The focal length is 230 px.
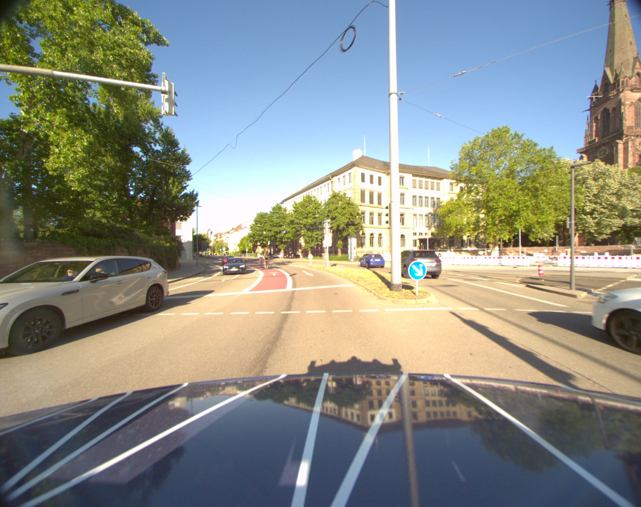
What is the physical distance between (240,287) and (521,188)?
40.3 m

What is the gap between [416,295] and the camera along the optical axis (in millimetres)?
7823

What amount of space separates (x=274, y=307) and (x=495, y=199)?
37.9m

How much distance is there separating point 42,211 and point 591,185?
56.6m

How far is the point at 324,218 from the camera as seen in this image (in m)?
40.4

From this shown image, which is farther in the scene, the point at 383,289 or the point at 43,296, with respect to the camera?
the point at 383,289

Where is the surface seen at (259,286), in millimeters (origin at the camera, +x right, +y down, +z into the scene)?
(-3324, 1774, 12879)

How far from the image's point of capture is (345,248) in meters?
50.9

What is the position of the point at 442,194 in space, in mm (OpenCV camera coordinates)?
(29368, -14175, 55886)

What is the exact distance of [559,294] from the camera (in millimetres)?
8406

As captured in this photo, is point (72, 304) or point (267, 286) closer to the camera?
point (72, 304)

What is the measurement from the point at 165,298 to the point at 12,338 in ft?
12.4

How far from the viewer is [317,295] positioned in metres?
9.26

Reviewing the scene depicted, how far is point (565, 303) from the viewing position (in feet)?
24.1

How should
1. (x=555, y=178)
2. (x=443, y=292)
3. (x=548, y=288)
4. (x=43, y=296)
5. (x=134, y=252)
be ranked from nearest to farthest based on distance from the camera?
(x=43, y=296)
(x=443, y=292)
(x=548, y=288)
(x=134, y=252)
(x=555, y=178)

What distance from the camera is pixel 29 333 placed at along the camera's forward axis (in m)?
4.11

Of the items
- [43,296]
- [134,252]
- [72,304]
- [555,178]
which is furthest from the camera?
[555,178]

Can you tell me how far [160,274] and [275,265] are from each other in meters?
24.6

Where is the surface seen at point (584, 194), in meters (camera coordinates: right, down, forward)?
(38.38, -8.58, 33.14)

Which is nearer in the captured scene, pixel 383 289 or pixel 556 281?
pixel 383 289

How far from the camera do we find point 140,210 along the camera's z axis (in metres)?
25.6

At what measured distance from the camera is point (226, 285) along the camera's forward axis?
44.9 feet

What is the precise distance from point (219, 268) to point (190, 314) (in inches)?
961
